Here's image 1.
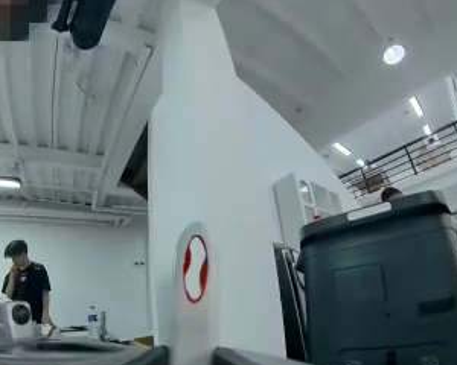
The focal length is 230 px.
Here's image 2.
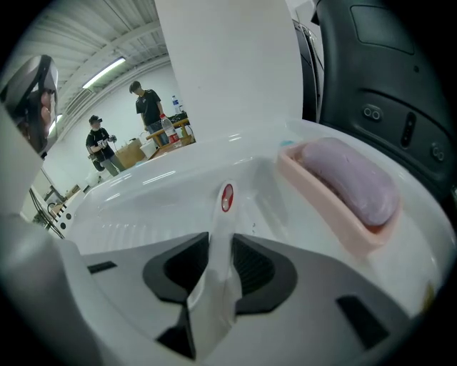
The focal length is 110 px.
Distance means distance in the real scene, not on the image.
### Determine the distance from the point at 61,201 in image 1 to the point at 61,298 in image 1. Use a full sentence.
Taking depth into account, the point at 61,201 in image 1 and the point at 61,298 in image 1 are 164 cm apart.

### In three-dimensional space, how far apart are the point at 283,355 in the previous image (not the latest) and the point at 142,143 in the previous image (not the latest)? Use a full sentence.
A string stretched from the point at 283,355 in the previous image (not the latest) to the point at 142,143 in the previous image (not the latest) would measure 256 cm.

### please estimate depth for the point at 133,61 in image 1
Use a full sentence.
Along the camera's viewing axis, the point at 133,61 in image 1 is 172 cm out.

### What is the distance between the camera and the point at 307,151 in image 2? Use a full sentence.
The range from the camera to the point at 307,151 in image 2 is 8 cm.

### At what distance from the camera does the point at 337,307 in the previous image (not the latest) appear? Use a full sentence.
From where the picture was taken, the point at 337,307 in the previous image (not the latest) is about 62 cm away.

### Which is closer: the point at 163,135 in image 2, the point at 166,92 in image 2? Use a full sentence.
Between the point at 163,135 in image 2 and the point at 166,92 in image 2, the one closer to the camera is the point at 163,135 in image 2.

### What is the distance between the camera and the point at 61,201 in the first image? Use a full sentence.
The distance from the camera to the point at 61,201 in the first image is 332 cm.

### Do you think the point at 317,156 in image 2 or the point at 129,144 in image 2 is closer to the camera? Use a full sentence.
Between the point at 317,156 in image 2 and the point at 129,144 in image 2, the one that comes first in depth is the point at 317,156 in image 2.

